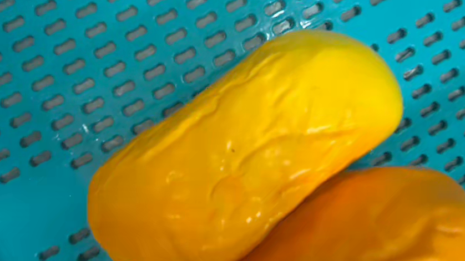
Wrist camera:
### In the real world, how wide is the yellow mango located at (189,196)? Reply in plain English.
47 millimeters, roughly.

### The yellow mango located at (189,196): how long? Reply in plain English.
About 110 millimeters.

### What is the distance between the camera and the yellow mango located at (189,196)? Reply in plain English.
The camera is 119 millimeters from the yellow mango located at (189,196).

